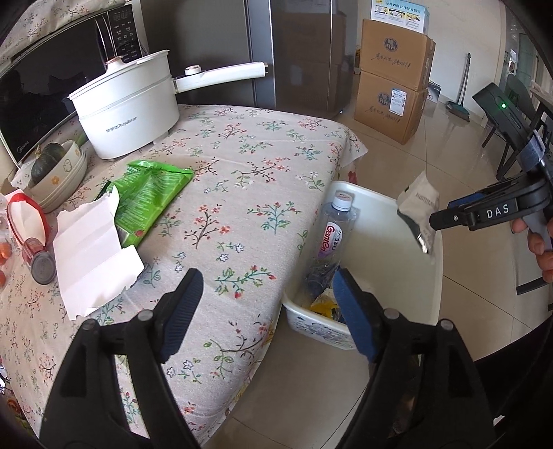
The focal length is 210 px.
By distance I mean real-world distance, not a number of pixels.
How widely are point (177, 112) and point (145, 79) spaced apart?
0.128m

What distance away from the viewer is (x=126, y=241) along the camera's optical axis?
203 millimetres

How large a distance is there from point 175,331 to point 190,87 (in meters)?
0.445

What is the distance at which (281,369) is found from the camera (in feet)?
1.205

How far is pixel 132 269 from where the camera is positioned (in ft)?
0.603

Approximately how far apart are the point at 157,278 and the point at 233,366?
0.114 metres

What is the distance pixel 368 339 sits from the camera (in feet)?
0.209

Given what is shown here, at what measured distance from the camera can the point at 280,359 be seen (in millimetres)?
382

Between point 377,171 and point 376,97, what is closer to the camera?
point 377,171

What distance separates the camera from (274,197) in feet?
0.810

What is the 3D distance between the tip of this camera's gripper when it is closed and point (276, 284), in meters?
0.056

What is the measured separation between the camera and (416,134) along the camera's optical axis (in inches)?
37.90

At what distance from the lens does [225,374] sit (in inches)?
5.34

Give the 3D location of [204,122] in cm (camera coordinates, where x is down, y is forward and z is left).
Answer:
(-19.9, 40.0, 13.2)

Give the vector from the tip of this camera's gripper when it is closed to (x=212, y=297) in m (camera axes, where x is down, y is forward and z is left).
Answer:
(0.036, 0.044, 0.049)

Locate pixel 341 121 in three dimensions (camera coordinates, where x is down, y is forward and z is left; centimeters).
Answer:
(-51.0, 99.7, -39.0)

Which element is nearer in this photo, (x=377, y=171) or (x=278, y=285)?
(x=278, y=285)

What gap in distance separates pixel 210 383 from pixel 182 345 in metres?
0.040

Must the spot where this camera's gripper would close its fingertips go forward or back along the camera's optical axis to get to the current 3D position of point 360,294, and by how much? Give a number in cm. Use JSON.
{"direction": "back", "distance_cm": 4.6}

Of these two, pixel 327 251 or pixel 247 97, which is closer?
pixel 327 251

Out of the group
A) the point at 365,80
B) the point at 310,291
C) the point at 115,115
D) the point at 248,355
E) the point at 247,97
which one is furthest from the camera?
the point at 365,80

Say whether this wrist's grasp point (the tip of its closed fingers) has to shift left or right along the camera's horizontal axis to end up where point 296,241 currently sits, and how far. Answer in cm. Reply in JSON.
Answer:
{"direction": "right", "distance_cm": 2.8}

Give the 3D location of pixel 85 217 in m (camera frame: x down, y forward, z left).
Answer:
(0.000, 0.212, 0.250)

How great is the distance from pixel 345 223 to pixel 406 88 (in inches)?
34.40

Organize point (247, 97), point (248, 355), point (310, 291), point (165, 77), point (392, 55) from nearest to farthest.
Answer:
point (248, 355), point (165, 77), point (310, 291), point (247, 97), point (392, 55)

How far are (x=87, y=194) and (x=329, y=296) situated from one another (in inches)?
19.61

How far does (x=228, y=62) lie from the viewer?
47.2 centimetres
